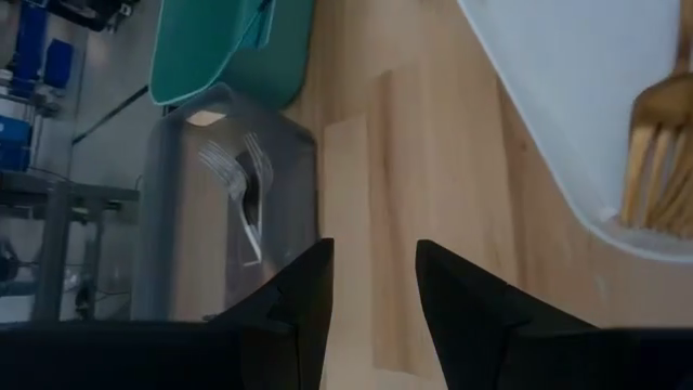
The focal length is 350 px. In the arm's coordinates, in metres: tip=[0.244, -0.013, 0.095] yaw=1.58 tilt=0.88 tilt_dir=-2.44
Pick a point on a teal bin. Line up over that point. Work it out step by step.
Teal bin: at (214, 28)
Spot straight below the gripper: (489, 276)
Error right in the picture ≈ -0.239 m
Error up in the picture ≈ 0.265 m
Picture right, in the arm's axes = (cos(yaw), sin(yaw)) = (cos(1.58), sin(1.58)) = (-0.009, 1.000)
Picture up, in the arm's axes = (-sin(yaw), cos(yaw)) = (-1.000, -0.009)
Move = error right × picture right + error up × picture up = -0.239 × (-0.009, 1.000) + 0.265 × (-1.000, -0.009) = (-0.263, -0.241) m
Target = tip + move = (0.244, -0.013) + (-0.263, -0.241) = (-0.019, -0.254) m
Distance to move = √((-0.263)² + (-0.241)²) = 0.357 m
Already lined up (within 0.02 m)? 0.357 ≥ 0.02, so no
